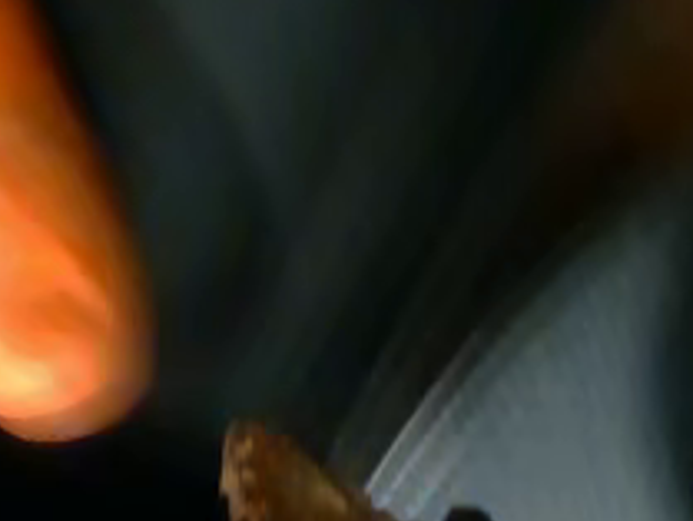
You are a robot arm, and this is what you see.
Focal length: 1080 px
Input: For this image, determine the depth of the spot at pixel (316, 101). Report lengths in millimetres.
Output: Somewhere near 183 millimetres.
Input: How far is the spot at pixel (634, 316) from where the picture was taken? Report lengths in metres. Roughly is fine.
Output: Roughly 0.20 metres.
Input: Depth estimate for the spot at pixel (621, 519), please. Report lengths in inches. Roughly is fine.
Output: The depth is 8 inches.
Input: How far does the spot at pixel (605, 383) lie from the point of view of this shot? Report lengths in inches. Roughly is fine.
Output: The depth is 8 inches.
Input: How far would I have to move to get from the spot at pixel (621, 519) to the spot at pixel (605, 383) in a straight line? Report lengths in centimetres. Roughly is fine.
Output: The distance is about 3 centimetres.
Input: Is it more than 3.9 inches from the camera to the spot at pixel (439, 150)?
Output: yep
